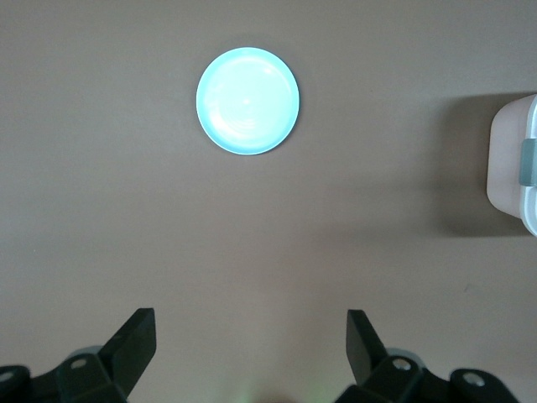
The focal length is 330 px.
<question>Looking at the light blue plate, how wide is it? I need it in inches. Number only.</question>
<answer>7.2</answer>
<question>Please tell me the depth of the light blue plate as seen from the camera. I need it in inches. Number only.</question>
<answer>23.2</answer>
